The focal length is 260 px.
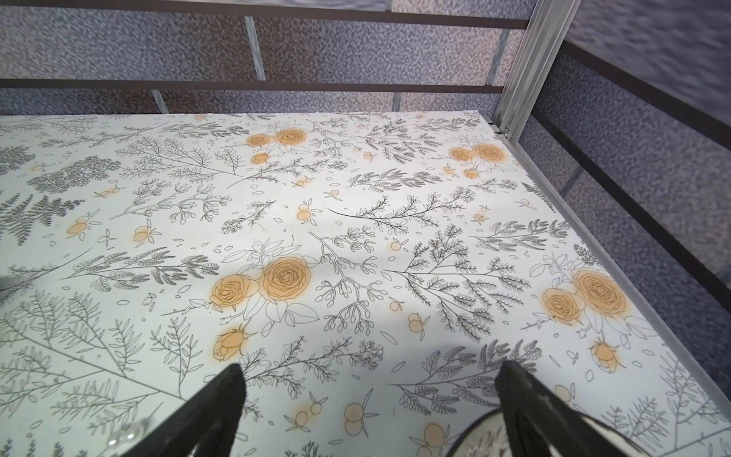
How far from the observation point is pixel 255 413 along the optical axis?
148mm

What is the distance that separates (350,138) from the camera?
0.346 m

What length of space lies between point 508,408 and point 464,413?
2.83 inches

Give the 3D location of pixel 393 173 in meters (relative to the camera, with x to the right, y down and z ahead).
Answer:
(0.033, -0.059, 0.299)

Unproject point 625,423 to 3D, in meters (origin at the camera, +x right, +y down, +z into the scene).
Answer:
(0.156, 0.109, 0.151)

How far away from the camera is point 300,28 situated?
0.366 metres

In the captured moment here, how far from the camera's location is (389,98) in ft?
1.437

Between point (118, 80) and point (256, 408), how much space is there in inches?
18.70

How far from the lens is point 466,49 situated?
0.406 meters

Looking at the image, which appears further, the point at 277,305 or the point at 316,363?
the point at 277,305

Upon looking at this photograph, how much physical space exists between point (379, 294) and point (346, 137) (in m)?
0.222

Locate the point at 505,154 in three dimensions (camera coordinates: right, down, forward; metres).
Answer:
(0.185, -0.090, 0.337)

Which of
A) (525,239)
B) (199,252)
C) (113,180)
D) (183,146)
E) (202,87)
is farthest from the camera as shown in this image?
(202,87)

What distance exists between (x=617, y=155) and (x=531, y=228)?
0.155 meters

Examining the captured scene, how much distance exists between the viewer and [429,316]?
0.190 meters

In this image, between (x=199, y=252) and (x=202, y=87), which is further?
(x=202, y=87)

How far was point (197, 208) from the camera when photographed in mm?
249

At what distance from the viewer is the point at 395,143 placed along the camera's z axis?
1.127ft

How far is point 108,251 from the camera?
0.214 m

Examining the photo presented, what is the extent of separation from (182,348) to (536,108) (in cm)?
51.9

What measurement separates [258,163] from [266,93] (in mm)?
175

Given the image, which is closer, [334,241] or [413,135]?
[334,241]

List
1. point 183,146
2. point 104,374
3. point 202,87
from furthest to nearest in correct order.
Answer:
1. point 202,87
2. point 183,146
3. point 104,374
